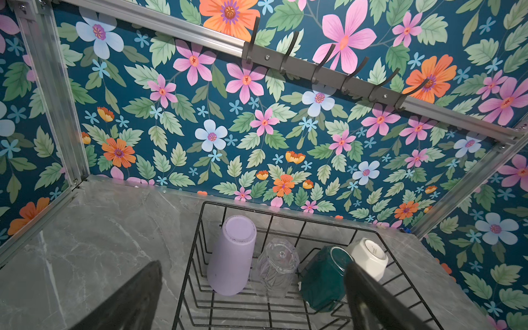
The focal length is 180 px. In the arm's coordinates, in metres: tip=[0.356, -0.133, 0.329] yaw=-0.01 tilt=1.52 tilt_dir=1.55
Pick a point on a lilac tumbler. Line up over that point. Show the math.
Lilac tumbler: at (230, 263)
Going straight down, the gripper lands: below the image
Offset right in the image: about 0.020 m
Offset up in the image: about 0.140 m
Image right, in the arm's axes = (cos(yaw), sin(yaw)) = (cos(-0.01), sin(-0.01)) = (1.000, -0.010)
Image up, in the arm's axes = (-sin(yaw), cos(yaw)) = (0.010, 1.000)
Move = offset right * image right + offset up * image up = 0.020 * (1.000, -0.010) + 0.140 * (0.010, 1.000) = (0.021, 0.140) m
Target = tip + move = (0.356, -0.133) + (0.021, 0.140) = (0.377, 0.007) m
Length of the move = sqrt(0.021^2 + 0.140^2) = 0.142 m
Already lined up (within 0.02 m)? 0.142 >= 0.02, so no
